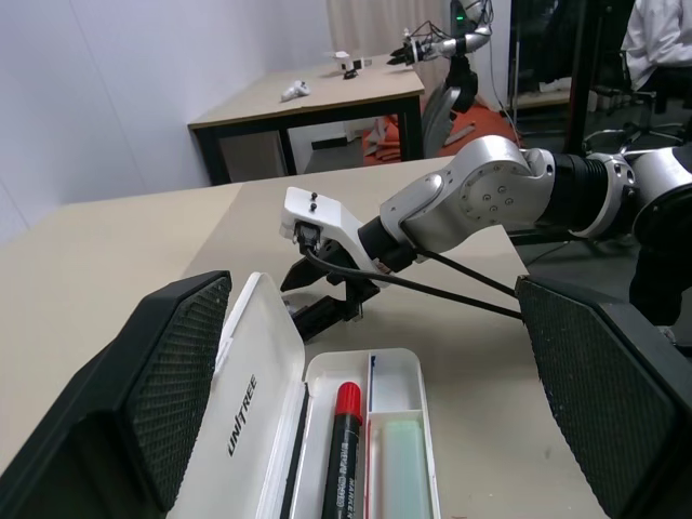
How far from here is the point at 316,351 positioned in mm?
354

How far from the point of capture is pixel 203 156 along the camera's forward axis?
47.38 inches

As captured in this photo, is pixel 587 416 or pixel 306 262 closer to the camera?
pixel 587 416

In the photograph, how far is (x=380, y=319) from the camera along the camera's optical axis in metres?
0.379

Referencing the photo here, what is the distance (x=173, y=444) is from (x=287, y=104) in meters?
1.236

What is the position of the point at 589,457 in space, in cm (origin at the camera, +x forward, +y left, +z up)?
(7.4, -4.3, -3.5)

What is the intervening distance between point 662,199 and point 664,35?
4.467 feet

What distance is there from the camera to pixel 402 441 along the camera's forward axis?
10.39 inches

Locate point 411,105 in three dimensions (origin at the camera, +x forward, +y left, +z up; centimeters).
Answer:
(111.1, -17.3, 40.9)

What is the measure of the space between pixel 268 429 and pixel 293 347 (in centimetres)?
6.8

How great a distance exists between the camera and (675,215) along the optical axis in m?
0.278

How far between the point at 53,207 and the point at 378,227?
0.677 metres

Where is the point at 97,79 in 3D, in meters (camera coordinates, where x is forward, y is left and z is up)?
(0.849, 0.496, 0.368)

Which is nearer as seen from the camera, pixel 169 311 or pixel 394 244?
pixel 169 311

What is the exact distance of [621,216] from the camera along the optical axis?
12.01 inches

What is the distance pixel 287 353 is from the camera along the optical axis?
31.0 cm

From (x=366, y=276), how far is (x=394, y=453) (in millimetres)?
123

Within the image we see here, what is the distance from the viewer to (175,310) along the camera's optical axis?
7.3cm

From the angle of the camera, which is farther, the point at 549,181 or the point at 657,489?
the point at 549,181

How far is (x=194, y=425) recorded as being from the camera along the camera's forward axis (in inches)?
3.16

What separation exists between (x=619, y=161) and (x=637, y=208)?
0.036 m
